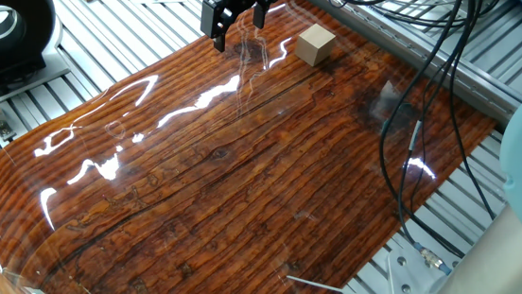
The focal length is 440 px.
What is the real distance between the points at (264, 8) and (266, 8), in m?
0.004
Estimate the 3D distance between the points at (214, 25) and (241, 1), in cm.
5.5
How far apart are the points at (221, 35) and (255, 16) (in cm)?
9.5
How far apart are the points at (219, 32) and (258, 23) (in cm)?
10.6
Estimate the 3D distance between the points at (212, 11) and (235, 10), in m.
0.044
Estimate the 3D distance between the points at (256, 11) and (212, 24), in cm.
12.3
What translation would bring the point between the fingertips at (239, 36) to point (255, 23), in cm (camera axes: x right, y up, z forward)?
2.9, 2.7, 1.8
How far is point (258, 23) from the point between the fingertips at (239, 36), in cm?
4.3
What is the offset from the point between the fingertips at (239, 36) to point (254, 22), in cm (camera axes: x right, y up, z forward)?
2.7, 2.8, 1.8
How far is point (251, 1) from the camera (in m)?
0.690
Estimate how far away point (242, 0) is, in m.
0.660
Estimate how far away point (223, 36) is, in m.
0.698
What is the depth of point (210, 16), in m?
0.652
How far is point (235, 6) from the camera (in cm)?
66.7
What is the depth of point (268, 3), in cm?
72.3
